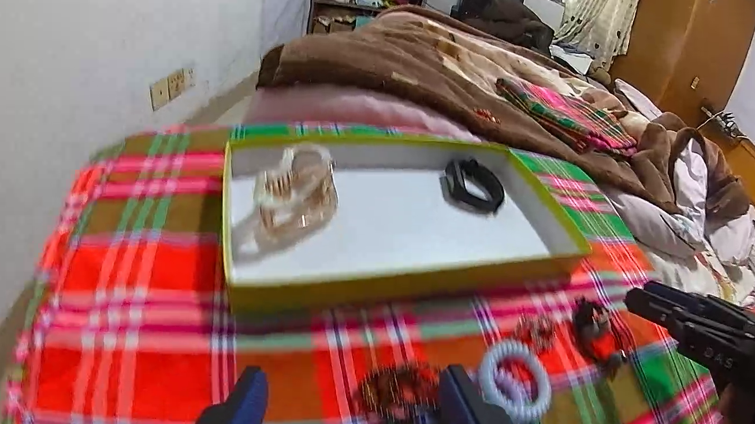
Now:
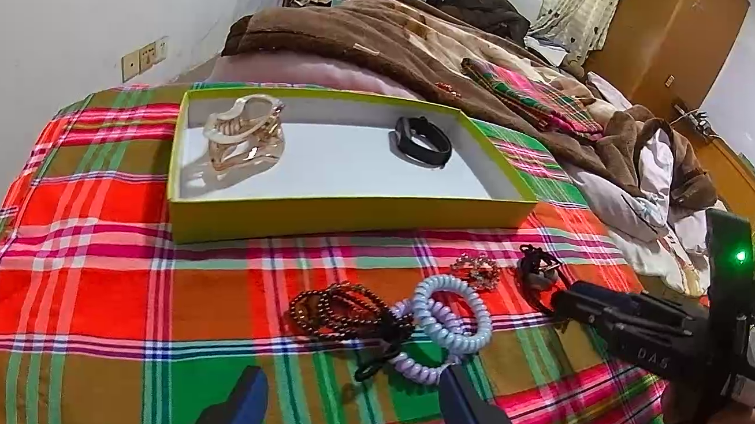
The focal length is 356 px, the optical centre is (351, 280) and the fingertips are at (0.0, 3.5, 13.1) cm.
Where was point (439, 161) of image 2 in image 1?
[492, 208]
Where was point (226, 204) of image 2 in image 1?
[291, 285]
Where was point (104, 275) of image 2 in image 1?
[161, 357]
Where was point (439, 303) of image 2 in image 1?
[503, 372]
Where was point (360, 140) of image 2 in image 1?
[412, 190]
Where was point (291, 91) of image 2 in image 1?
[337, 136]
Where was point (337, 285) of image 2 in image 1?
[405, 362]
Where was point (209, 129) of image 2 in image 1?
[260, 192]
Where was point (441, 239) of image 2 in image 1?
[500, 297]
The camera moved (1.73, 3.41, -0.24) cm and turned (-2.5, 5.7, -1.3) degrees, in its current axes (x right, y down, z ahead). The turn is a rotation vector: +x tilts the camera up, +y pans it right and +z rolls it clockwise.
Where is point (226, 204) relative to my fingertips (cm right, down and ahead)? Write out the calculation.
Same point in image 1: (291, 285)
Lens distortion: small
With the camera's turn undone = (291, 285) rotated by (2.5, -5.7, 1.3) degrees = (254, 268)
Disparity in y = 268 - 204 = 64 px
Pixels from centre = 268 - 280 = -12 px
Depth = (focal length * move down - pixels from centre * move ahead) / disparity = (356 * 3.41 - (-12) * (-0.24)) / 64 = (1213.96 - 2.88) / 64 = 1211.08 / 64 = 18.9 cm
Right of the camera ~ -7.1 cm
Down from the camera ~ -4.3 cm
From the fingertips = (right, down, depth) - fingertips = (-7.1, -4.3, 18.9) - (0.0, 3.5, 13.1) = (-7.1, -7.8, 5.8) cm
Would the fingertips close on that exact spot? no
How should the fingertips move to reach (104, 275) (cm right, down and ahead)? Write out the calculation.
Same point in image 1: (161, 357)
Lens distortion: too large to triangulate
Depth ~ 16.3 cm
Right of the camera ~ -13.7 cm
Down from the camera ~ -0.3 cm
From the fingertips = (right, down, depth) - fingertips = (-13.7, -0.3, 16.3) - (0.0, 3.5, 13.1) = (-13.7, -3.8, 3.2) cm
Would the fingertips close on that exact spot? no
